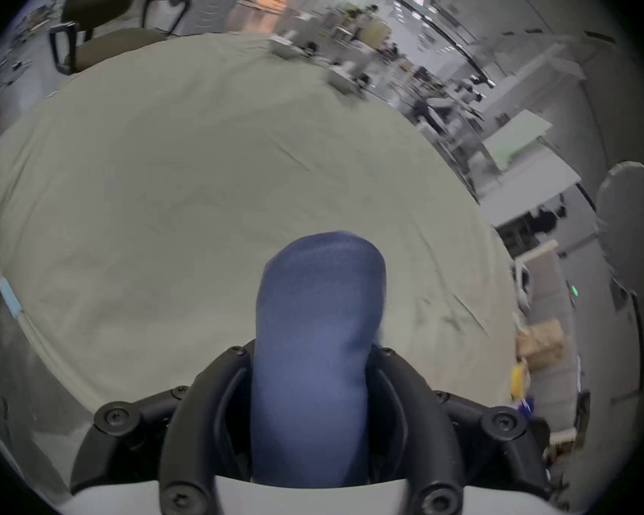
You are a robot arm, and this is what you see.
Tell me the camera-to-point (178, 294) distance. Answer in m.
approx. 0.152 metres
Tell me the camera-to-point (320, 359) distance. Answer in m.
approx. 0.081 metres
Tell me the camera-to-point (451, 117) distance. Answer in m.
approx. 2.869 metres
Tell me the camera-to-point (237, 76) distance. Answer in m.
approx. 0.280 metres
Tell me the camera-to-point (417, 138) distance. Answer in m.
approx. 0.624 metres
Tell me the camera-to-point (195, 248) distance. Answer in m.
approx. 0.172 metres
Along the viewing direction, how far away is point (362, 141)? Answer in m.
approx. 0.390 metres
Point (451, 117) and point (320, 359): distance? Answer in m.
approx. 4.505 metres
